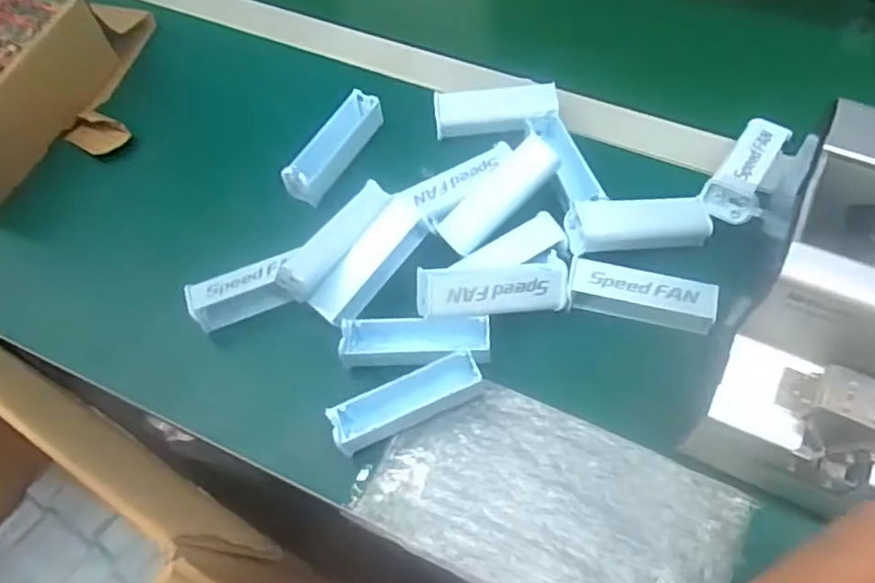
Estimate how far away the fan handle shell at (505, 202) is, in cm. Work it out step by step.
Endpoints: (448, 243), (550, 146)
True size ≈ 10.4 cm
Size in pixels = sqrt((550 - 448)^2 + (243 - 146)^2) = 141 px
Focal length ≈ 650 px
Distance = focal length * true size / size in pixels = 650 * 10.4 / 141 = 47.9 cm
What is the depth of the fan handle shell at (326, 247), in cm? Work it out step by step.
Endpoints: (377, 183), (286, 292)
True size ≈ 10.3 cm
Size in pixels = sqrt((377 - 286)^2 + (292 - 183)^2) = 142 px
Distance = focal length * true size / size in pixels = 650 * 10.3 / 142 = 47.1 cm
